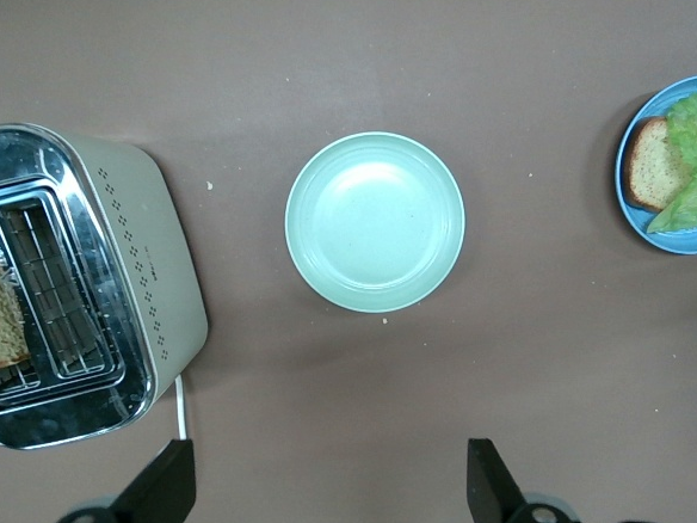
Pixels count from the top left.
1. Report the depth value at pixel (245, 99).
511 mm
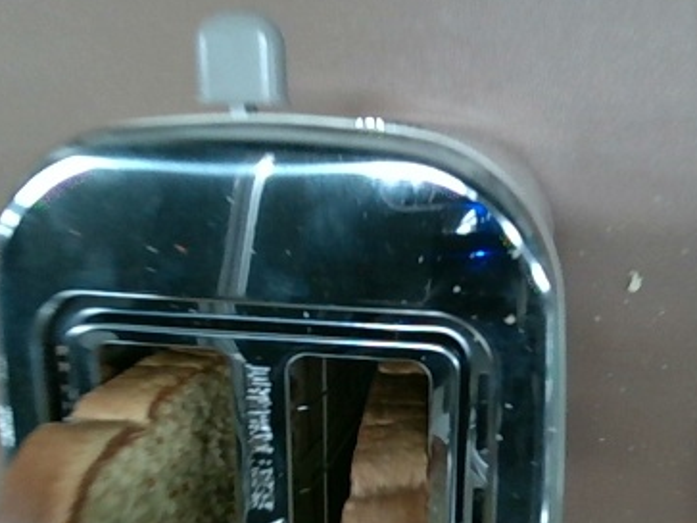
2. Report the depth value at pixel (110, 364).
210 mm
